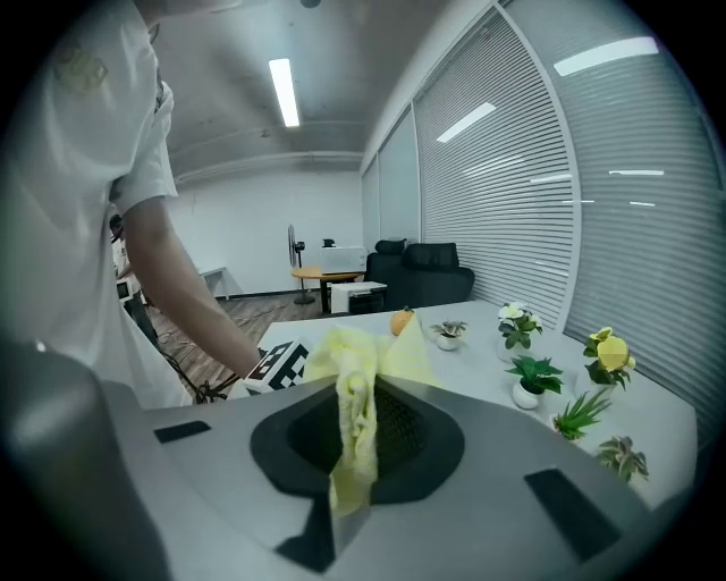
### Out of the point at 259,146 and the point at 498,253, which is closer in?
point at 498,253

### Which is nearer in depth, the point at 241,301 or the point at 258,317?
point at 258,317

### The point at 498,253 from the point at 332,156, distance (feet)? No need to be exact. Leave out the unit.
11

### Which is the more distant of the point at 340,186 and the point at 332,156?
point at 340,186

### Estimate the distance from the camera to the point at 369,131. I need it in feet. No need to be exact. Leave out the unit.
8

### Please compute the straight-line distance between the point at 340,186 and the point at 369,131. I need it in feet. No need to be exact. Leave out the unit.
4

